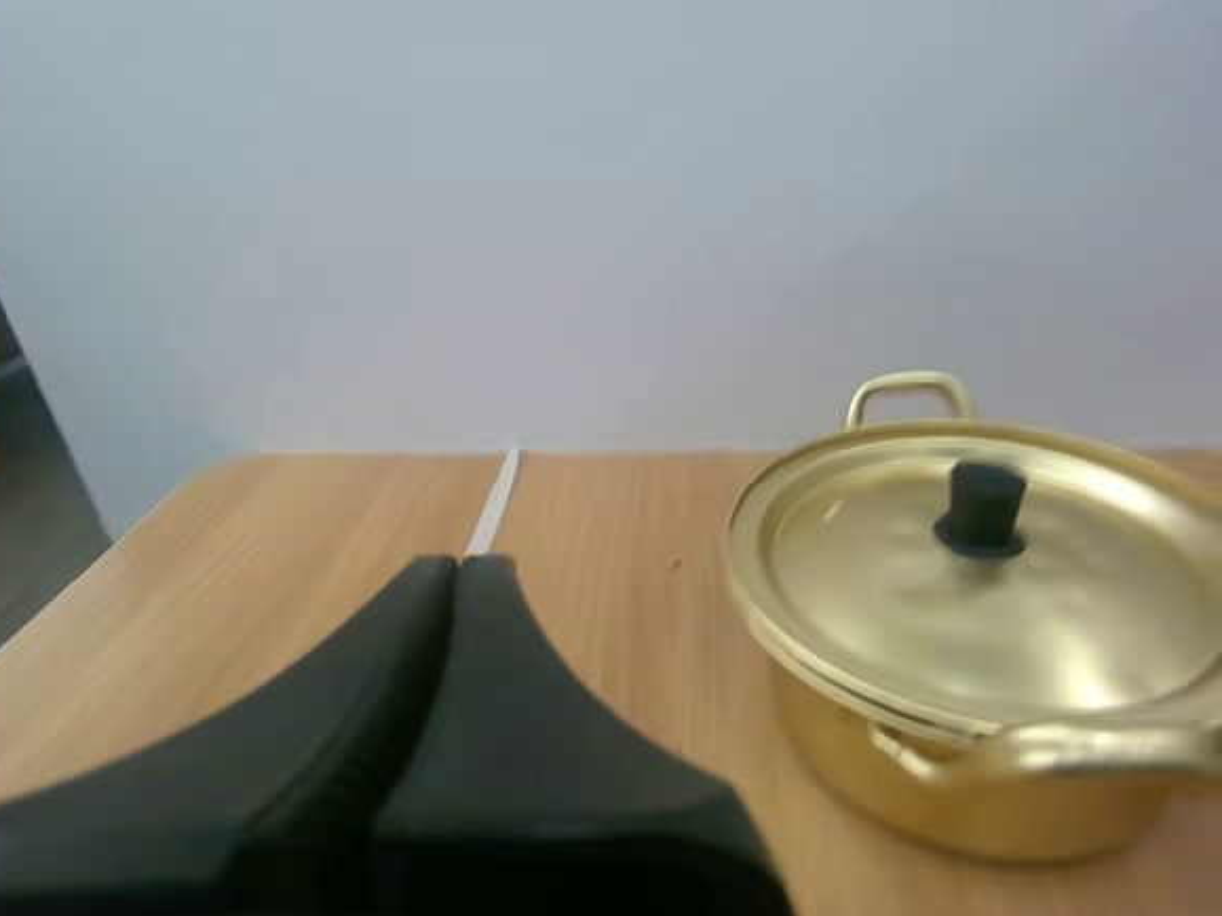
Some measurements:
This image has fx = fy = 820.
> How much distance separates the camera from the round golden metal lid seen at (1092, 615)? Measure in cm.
Maybe 23.8 cm.
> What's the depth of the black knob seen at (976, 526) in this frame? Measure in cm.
Approximately 26.2 cm.
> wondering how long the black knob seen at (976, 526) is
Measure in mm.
31 mm, roughly.
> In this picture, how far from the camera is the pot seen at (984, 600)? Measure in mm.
About 247 mm from the camera.
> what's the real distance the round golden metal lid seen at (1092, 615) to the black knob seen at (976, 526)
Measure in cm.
About 4.0 cm, straight-line.
